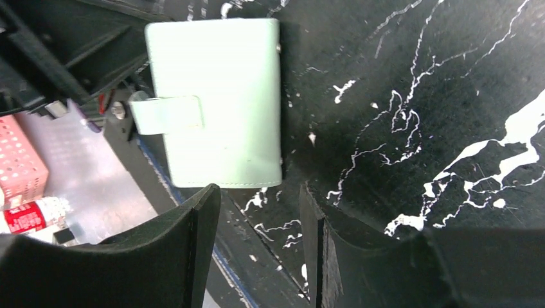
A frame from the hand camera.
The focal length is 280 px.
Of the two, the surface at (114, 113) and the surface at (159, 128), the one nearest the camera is the surface at (159, 128).
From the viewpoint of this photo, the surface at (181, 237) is 8.2 cm away.
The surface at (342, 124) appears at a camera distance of 16.1 cm.
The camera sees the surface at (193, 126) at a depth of 17.5 cm.
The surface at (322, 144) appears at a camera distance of 17.2 cm.
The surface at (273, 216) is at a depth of 21.3 cm.
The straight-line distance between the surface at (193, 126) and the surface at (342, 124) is 9.2 cm.
